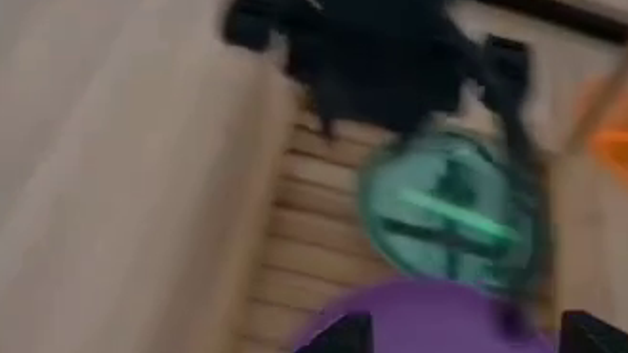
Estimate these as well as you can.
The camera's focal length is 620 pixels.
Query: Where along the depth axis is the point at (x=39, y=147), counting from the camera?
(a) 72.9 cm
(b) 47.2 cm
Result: (b)
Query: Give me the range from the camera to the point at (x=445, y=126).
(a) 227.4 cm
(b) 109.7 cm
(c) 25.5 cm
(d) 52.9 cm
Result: (d)
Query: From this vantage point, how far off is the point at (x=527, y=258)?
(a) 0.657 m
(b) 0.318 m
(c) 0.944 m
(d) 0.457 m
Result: (d)
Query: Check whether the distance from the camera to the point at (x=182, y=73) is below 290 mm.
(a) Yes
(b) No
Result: (b)
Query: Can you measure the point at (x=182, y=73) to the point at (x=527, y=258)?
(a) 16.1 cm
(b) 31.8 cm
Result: (b)
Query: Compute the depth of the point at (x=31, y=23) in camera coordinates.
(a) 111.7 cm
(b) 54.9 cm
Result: (b)
